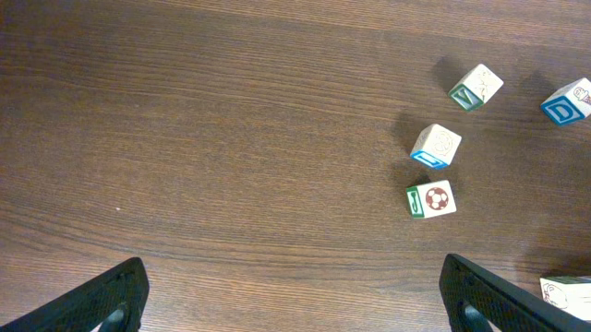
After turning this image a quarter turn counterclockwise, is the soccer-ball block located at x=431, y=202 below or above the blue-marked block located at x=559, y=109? below
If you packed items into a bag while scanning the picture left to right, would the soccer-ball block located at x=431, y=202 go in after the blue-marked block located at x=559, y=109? no
